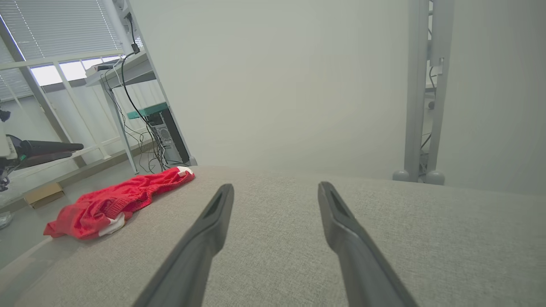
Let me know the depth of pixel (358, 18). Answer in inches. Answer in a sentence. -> The estimated depth of pixel (358, 18) from the camera is 18.1 inches.
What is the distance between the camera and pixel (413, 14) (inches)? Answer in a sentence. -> The camera sees pixel (413, 14) at a depth of 16.1 inches.
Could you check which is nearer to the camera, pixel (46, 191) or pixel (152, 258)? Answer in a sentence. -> Of pixel (46, 191) and pixel (152, 258), nearest the camera position is pixel (152, 258).
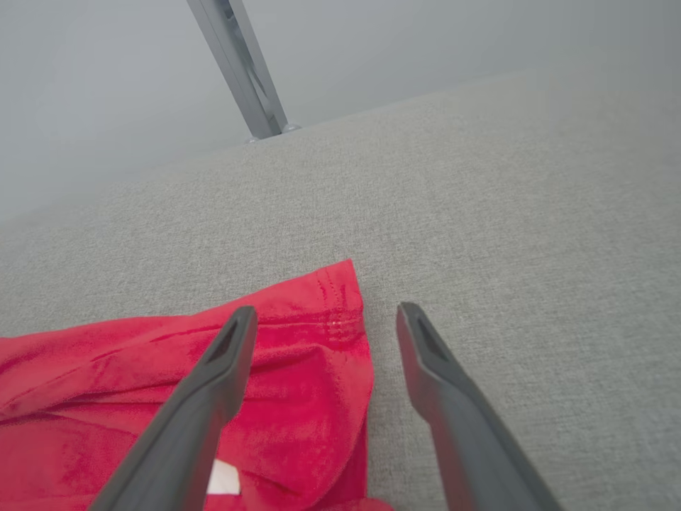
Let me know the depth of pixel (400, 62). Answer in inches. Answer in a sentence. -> The estimated depth of pixel (400, 62) from the camera is 20.7 inches.
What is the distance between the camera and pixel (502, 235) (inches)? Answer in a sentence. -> The camera sees pixel (502, 235) at a depth of 7.6 inches.
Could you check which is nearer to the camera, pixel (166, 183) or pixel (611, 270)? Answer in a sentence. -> Of pixel (166, 183) and pixel (611, 270), nearest the camera position is pixel (611, 270).
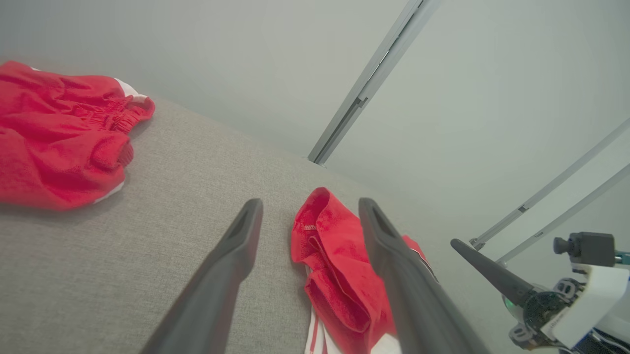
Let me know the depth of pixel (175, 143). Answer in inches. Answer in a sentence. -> The estimated depth of pixel (175, 143) from the camera is 12.3 inches.
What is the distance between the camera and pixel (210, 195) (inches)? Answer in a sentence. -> The camera sees pixel (210, 195) at a depth of 10.7 inches.
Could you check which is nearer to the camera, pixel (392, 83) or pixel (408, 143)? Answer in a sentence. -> Of pixel (392, 83) and pixel (408, 143), nearest the camera position is pixel (392, 83).
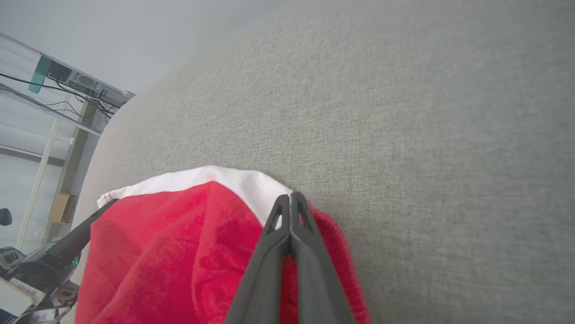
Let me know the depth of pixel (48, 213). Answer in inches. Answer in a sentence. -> The estimated depth of pixel (48, 213) from the camera is 57.9 inches.
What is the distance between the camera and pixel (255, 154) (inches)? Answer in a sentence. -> The camera sees pixel (255, 154) at a depth of 6.3 inches.
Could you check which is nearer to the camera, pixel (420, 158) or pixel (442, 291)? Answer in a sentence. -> Of pixel (420, 158) and pixel (442, 291), nearest the camera position is pixel (442, 291).
